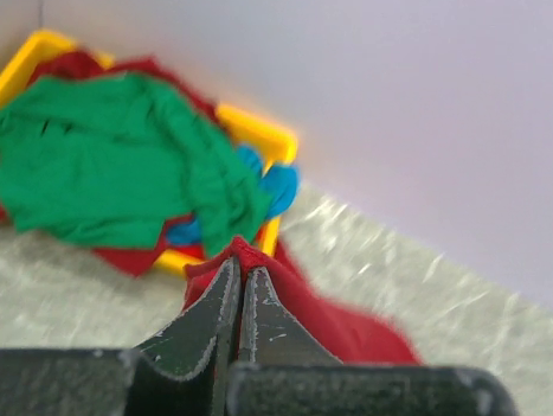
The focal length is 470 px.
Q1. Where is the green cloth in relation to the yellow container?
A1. The green cloth is piled in the yellow container, on top of some red cloth.

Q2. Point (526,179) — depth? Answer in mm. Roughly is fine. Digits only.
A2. 601

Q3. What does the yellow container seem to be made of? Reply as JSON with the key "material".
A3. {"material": "plastic"}

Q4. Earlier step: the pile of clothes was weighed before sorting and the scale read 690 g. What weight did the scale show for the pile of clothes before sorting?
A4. 690 g

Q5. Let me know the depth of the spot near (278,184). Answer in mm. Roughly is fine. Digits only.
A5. 602

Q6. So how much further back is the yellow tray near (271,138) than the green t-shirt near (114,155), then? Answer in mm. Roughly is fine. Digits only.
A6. 126

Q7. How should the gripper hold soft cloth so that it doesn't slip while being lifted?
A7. Pinch a thick fold firmly

